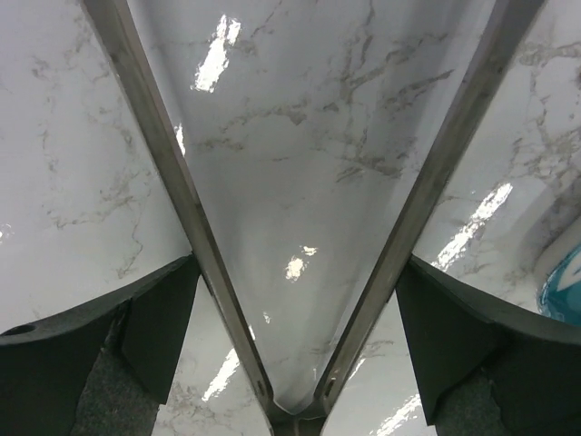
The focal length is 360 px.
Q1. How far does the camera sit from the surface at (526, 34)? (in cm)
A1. 11.5 cm.

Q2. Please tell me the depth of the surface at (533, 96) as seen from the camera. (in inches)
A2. 4.9 in.

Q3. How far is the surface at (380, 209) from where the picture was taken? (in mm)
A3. 142 mm.

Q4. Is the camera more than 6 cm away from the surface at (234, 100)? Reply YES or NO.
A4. YES.

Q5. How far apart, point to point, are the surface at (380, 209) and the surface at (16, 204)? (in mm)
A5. 145 mm.

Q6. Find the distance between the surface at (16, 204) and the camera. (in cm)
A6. 14.0 cm.

